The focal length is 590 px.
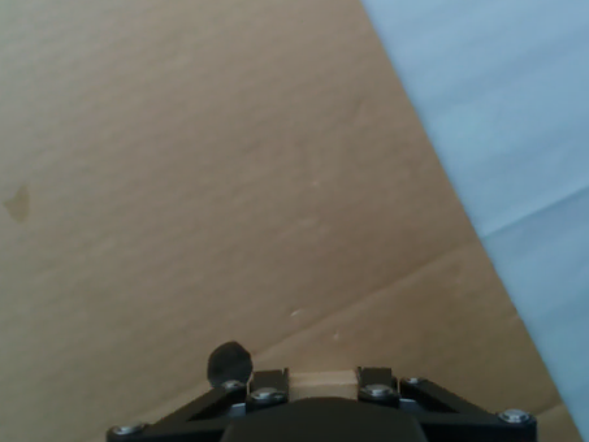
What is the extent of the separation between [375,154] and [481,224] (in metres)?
0.06

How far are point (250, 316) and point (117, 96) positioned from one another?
12.0cm

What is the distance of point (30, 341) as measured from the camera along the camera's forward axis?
0.28m

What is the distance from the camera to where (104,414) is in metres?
0.28

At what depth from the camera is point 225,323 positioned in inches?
10.87

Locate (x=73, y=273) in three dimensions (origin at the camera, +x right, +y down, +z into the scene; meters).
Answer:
(-0.101, 0.024, 0.279)

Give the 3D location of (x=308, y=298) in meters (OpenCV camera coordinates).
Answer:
(0.007, 0.036, 0.276)

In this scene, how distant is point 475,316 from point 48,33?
240 mm

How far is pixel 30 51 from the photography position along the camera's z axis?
0.928 ft

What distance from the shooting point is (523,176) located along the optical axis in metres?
0.28

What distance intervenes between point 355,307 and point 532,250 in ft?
0.30

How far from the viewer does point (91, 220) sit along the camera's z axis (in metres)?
0.28

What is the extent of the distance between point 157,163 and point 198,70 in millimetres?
48

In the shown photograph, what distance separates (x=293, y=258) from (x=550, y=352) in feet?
0.43

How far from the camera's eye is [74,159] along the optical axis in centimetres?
28.0

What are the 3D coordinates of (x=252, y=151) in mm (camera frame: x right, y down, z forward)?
(-20, -33, 279)

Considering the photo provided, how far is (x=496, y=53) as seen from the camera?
0.28 metres

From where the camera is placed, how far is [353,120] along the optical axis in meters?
0.28
